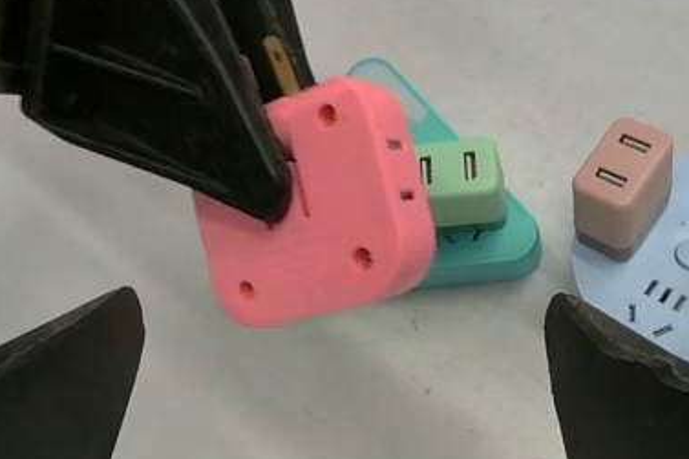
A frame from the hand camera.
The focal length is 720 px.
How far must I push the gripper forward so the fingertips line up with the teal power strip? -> 11 centimeters
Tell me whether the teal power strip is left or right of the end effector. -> Right
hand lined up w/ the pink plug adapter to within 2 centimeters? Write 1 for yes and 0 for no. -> 1
